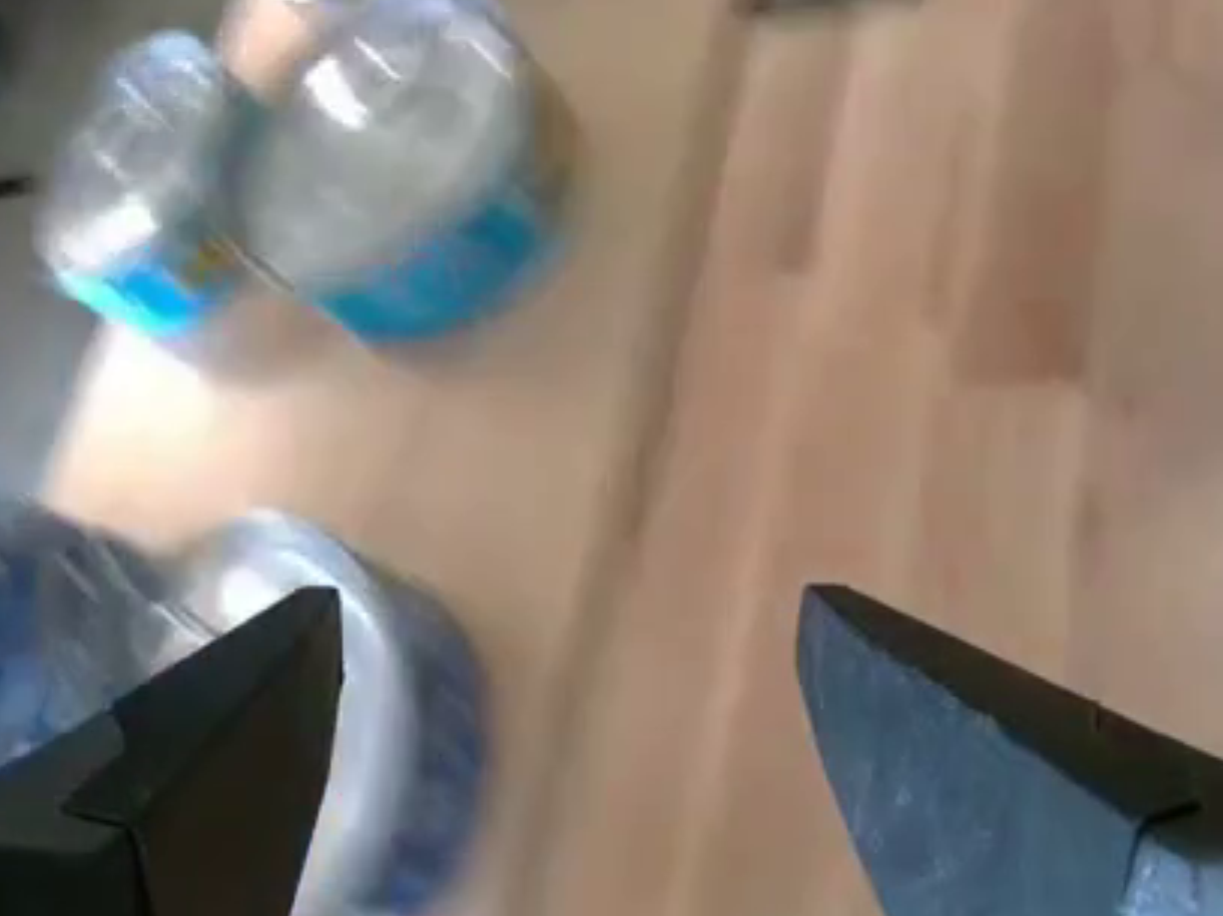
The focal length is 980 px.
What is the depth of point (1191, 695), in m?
0.254
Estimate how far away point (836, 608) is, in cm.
9.9
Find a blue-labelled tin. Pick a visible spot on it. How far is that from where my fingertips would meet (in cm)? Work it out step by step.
Where the fingertips would meet: pixel (583, 635), depth ≈ 11.0 cm
Blue-labelled tin: pixel (398, 181), depth ≈ 21.8 cm
Ahead = object depth - fingertip depth = 21.8 - 11.0 = 10.8 cm
Right of the fingertips ≈ -3.1 cm
Down from the fingertips ≈ -8.3 cm
Total distance = √(ahead² + right² + down²) = √(10.8² + (-3.1)² + (-8.3)²) = 14.0 cm
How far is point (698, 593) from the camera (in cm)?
33.7
